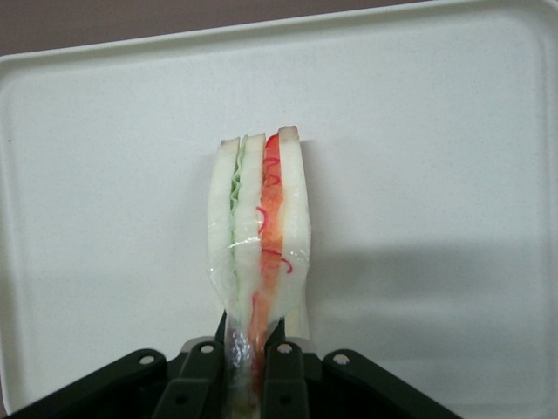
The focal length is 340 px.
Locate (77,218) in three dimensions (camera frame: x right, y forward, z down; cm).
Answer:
(-14.2, 23.4, 0.3)

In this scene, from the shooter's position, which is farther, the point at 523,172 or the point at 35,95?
the point at 35,95

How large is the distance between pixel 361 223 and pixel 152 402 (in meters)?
0.150

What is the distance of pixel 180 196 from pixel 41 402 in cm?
14.8

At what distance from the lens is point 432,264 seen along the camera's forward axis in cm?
21.0

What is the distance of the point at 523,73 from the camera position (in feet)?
0.653

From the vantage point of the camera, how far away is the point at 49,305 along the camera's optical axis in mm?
240

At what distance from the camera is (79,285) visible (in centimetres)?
23.6

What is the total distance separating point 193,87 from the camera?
0.720 ft

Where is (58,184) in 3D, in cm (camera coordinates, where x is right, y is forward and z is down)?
(-15.5, 23.3, -2.0)

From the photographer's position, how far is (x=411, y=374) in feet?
0.706

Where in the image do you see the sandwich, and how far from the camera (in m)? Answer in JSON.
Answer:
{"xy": [261, 236], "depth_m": 0.139}

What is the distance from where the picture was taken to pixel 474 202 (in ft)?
0.676

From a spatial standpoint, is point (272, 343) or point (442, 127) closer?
point (272, 343)

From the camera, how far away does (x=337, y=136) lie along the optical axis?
8.33 inches

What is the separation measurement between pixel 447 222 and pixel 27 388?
313 mm

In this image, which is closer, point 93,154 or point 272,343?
point 272,343

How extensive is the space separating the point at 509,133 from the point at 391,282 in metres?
0.114
